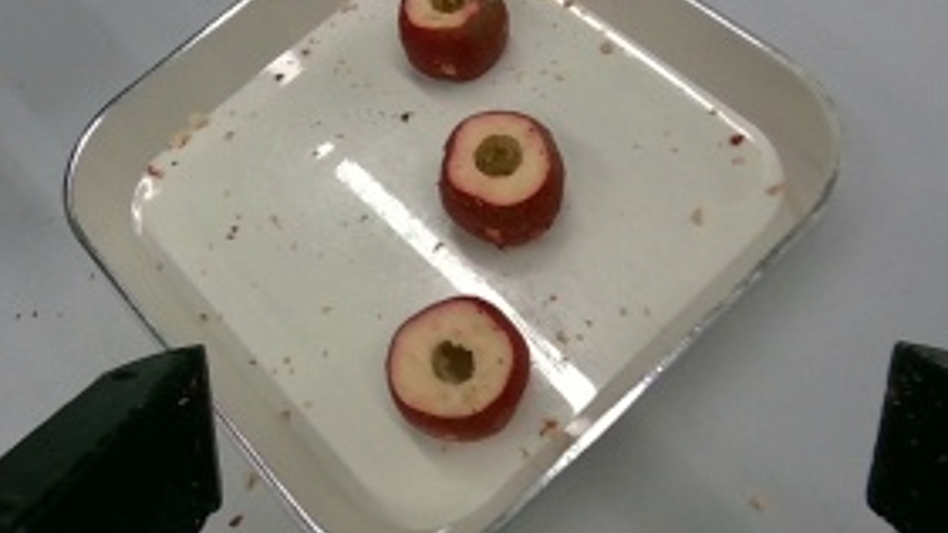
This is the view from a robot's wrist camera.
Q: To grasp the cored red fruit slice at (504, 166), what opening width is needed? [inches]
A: 1.1
